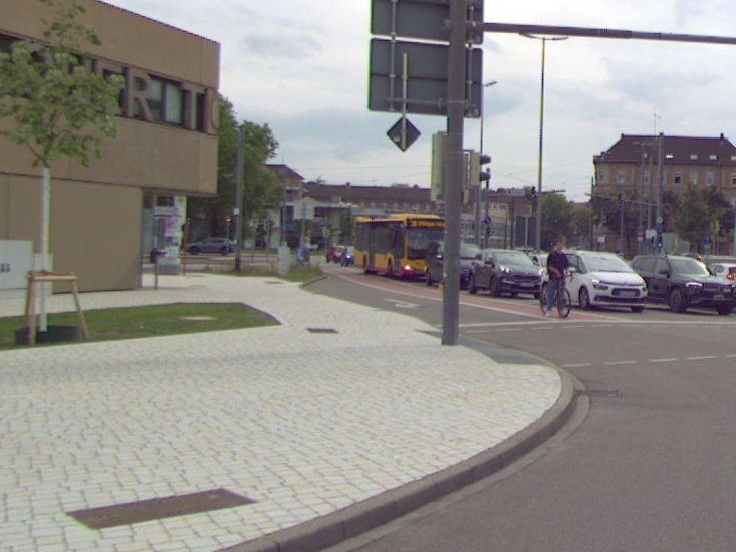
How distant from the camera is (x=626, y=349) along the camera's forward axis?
49.6 ft

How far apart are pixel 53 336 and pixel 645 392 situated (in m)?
9.78

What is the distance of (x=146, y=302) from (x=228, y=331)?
8.38 meters

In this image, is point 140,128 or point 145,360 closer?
point 145,360

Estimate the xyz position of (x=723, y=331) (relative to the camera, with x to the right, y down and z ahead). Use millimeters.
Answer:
(6808, 1057, 18280)

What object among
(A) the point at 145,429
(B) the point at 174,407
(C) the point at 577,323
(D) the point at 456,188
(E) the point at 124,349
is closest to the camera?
(A) the point at 145,429

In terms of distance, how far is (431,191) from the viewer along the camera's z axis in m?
16.6

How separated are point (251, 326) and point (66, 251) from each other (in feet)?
35.9

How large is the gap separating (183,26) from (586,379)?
75.0 ft

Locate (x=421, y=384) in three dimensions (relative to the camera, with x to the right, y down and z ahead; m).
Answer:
(0.61, 1.12, 10.84)

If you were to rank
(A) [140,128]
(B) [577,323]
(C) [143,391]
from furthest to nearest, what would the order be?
(A) [140,128] > (B) [577,323] > (C) [143,391]

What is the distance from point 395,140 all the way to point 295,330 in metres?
3.51

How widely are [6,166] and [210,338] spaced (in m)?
11.7

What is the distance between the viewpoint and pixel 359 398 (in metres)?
10.0

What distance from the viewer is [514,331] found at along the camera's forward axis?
61.9 ft

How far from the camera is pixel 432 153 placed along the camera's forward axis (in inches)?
650

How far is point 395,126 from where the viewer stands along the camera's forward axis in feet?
54.5

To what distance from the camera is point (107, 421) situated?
30.1 ft

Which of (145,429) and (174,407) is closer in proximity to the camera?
(145,429)

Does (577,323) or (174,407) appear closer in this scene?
(174,407)

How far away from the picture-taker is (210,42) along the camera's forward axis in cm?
3281

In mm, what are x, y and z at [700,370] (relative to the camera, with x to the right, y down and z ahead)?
(4262, 1197, 12302)

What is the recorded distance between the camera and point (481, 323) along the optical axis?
67.8 ft
